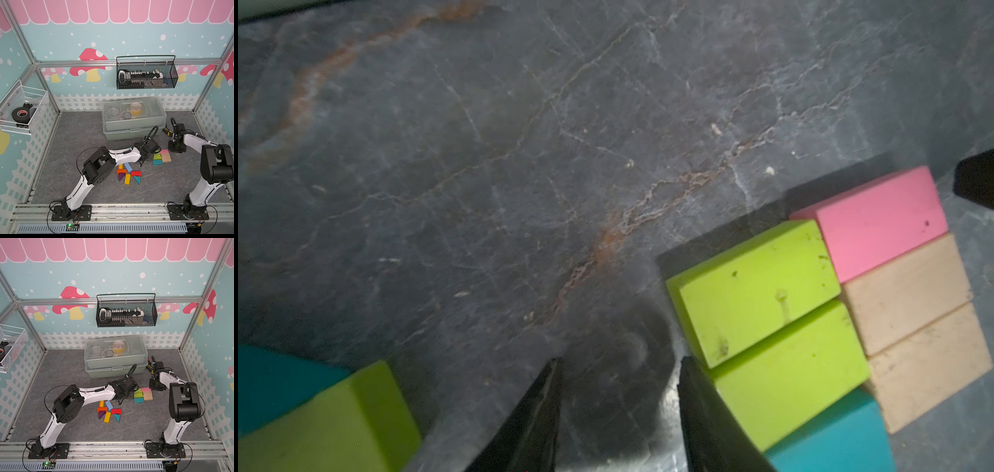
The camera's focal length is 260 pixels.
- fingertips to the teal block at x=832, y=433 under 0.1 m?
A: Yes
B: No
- A
